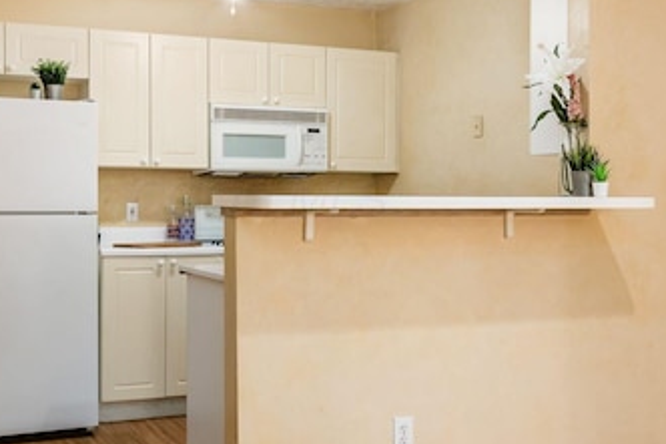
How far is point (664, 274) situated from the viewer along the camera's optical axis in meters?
3.53

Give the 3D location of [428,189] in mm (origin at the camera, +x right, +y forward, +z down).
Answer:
(581, 5295, -201)

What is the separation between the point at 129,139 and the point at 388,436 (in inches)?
101

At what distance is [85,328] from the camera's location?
4.15m

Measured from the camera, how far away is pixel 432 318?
3.02m

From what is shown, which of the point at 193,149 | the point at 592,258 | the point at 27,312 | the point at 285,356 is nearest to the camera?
the point at 285,356

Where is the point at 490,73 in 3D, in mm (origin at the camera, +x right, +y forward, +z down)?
(861, 4737, -821)

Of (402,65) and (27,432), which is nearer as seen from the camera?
(27,432)

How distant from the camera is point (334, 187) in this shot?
5690 millimetres

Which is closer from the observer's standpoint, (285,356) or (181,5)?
(285,356)

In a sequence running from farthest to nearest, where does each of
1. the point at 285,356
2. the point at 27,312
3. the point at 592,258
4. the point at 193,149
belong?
the point at 193,149 > the point at 27,312 > the point at 592,258 > the point at 285,356

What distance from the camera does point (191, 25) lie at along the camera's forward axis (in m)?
5.17

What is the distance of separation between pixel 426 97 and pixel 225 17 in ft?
4.46

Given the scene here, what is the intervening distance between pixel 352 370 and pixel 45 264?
192cm

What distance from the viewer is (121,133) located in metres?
4.73

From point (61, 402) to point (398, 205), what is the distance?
7.38ft

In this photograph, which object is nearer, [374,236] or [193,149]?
[374,236]

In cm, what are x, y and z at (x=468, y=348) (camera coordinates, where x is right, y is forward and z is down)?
(48, 309, 45)

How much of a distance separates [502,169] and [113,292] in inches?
86.5

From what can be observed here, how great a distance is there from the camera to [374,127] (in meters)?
5.49

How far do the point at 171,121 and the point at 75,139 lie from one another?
85 cm

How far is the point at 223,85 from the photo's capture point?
16.4 feet

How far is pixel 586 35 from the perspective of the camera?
3334 millimetres
